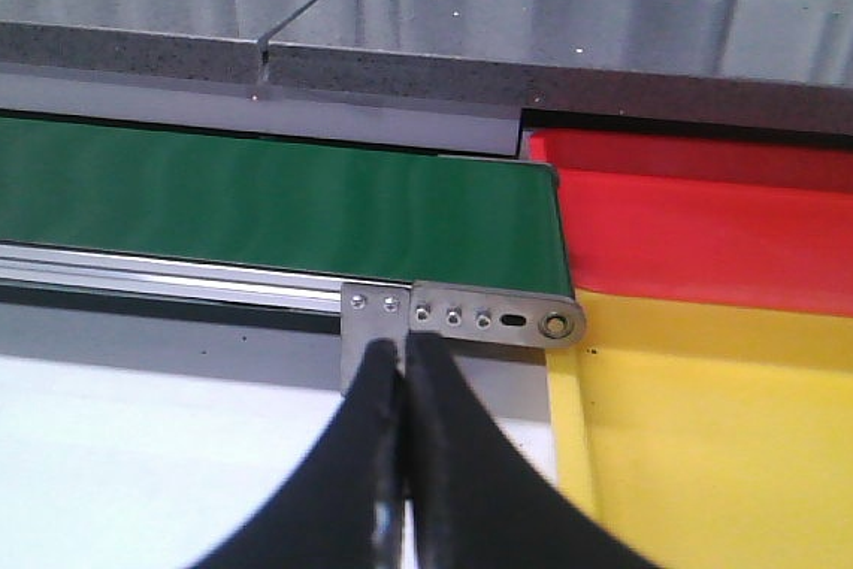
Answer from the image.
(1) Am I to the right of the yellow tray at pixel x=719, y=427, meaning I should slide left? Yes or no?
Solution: No.
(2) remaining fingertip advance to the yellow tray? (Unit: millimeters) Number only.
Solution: 200
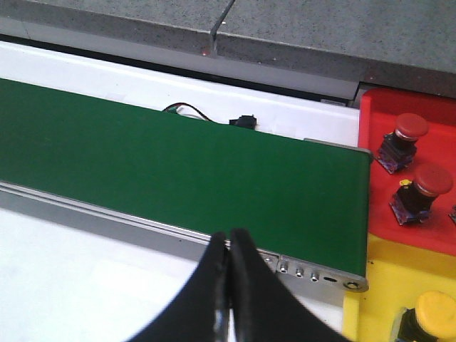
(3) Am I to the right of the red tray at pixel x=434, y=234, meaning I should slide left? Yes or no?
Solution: No.
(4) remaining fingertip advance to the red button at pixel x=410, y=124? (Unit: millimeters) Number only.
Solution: 308
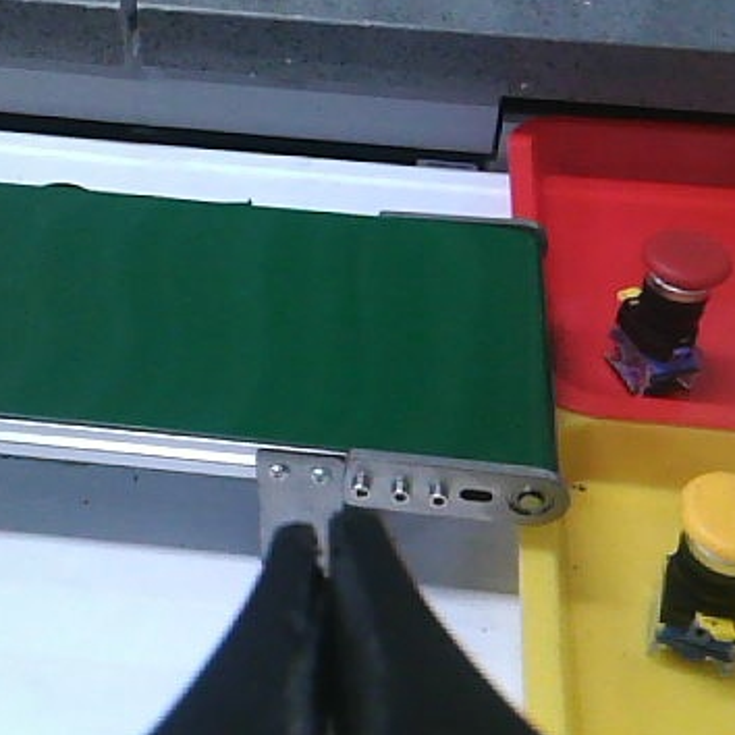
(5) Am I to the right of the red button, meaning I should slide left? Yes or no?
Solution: No.
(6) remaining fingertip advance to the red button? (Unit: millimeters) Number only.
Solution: 330
